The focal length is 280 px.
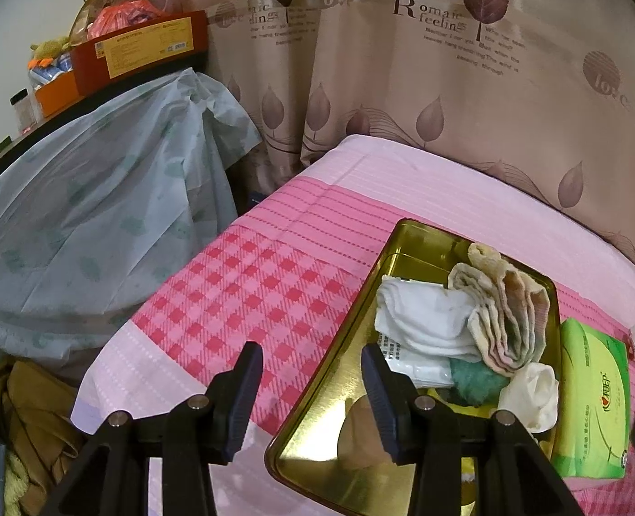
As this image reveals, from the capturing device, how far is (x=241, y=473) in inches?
5.56

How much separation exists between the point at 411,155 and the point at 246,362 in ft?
1.524

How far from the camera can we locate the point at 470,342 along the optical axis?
0.477ft

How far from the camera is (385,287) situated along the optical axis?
0.578 ft

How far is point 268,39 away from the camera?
0.376 meters

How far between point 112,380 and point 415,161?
0.516 metres

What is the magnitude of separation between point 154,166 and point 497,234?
68.7 cm

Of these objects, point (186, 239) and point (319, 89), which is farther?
point (186, 239)

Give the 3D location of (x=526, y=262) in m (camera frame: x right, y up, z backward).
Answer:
(0.265, -0.002, -0.281)

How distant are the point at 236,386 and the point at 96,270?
2.061ft

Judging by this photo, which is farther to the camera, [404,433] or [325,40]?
[325,40]

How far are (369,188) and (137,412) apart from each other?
374mm

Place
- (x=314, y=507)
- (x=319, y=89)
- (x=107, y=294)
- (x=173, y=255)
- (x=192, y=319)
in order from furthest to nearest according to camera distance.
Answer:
(x=173, y=255) → (x=107, y=294) → (x=319, y=89) → (x=192, y=319) → (x=314, y=507)

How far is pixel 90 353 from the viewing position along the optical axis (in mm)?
490

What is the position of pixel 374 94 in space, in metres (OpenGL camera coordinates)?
(0.110, 0.318, -0.466)

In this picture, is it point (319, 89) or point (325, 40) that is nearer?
point (325, 40)

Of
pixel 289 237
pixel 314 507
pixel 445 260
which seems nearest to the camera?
pixel 314 507

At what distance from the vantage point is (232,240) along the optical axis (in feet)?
0.972

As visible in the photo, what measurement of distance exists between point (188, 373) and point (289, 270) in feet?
0.441

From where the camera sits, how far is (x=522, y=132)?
13.19 inches

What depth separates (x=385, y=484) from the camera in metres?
0.136

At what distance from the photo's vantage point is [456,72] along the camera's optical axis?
1.131 feet

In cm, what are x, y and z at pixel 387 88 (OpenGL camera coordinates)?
(13.1, 31.9, -44.1)
